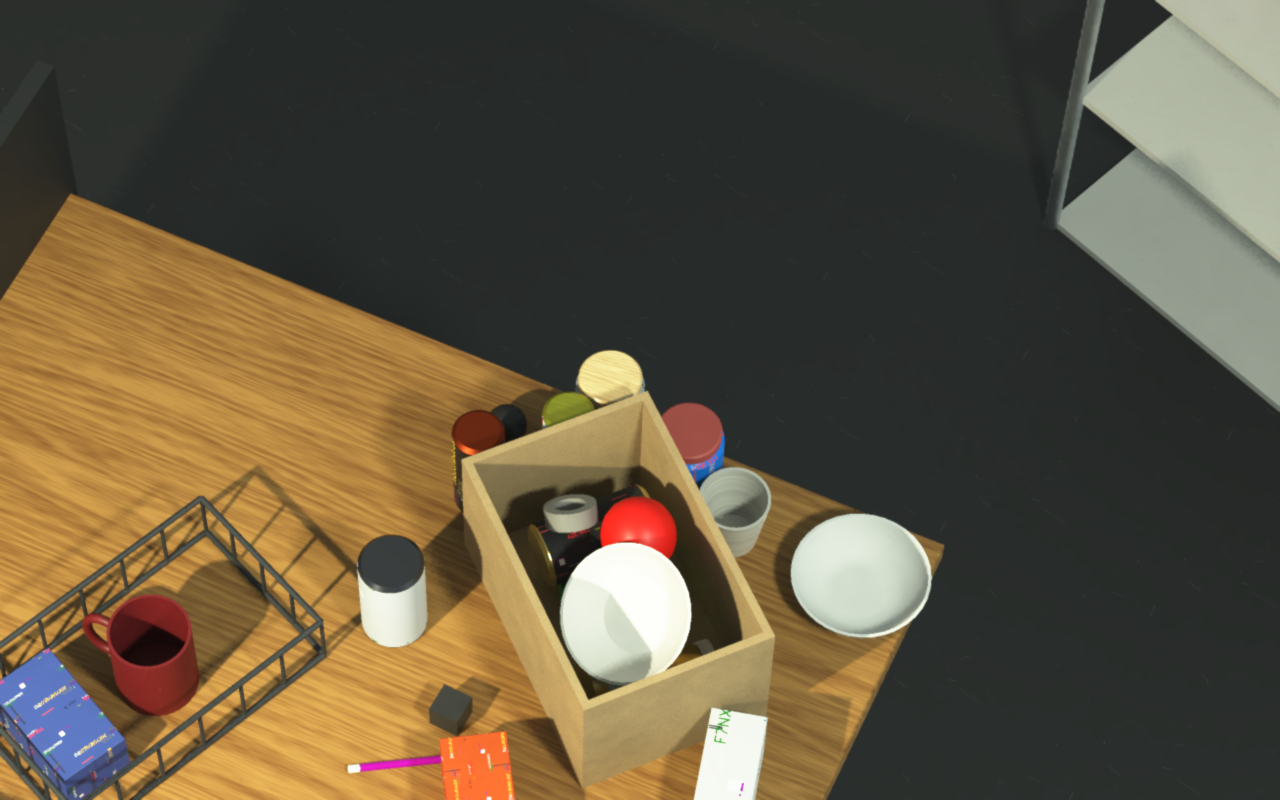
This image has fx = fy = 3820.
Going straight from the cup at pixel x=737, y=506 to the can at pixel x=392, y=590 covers 0.39 metres.
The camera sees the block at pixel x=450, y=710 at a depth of 3.76 metres.
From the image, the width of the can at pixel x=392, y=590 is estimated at 0.06 metres.
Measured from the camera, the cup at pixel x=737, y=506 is 3.91 metres away.
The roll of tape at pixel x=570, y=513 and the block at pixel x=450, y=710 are 0.23 metres apart.
